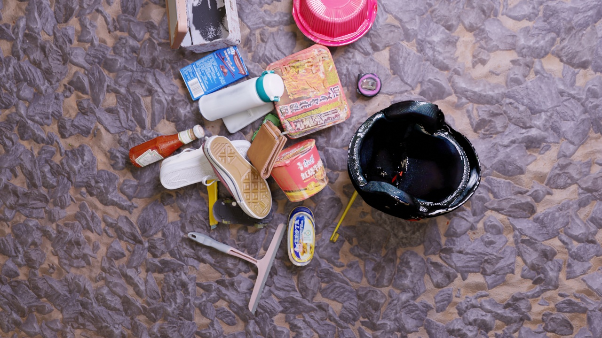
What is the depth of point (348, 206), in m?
1.083
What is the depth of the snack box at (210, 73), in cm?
107.2
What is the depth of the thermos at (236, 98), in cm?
101.1
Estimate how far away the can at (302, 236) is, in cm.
110.2
